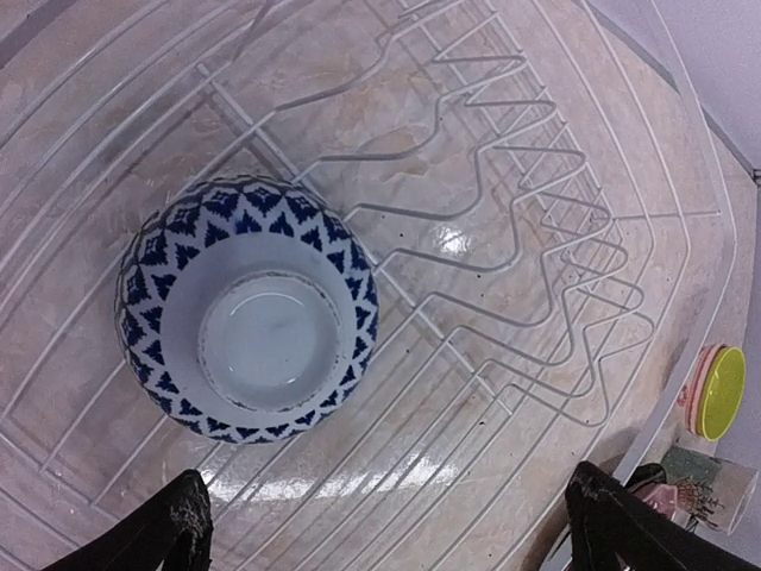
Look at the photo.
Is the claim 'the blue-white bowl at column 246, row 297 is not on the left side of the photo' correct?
no
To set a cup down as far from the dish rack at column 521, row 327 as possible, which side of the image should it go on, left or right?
left
